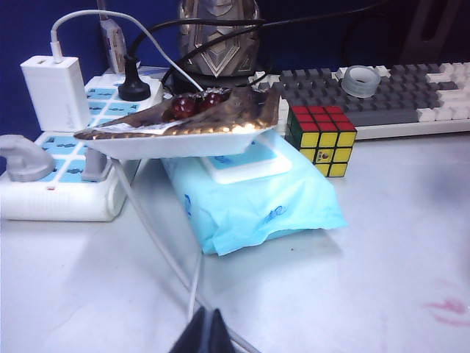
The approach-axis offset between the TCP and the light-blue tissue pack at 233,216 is 13.6 cm.
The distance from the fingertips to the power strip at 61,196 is 22.3 cm.
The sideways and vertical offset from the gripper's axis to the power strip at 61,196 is 13.7 cm to the left and 6.5 cm down.
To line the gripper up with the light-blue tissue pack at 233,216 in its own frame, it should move 0.3 cm to the right and 6.5 cm down.
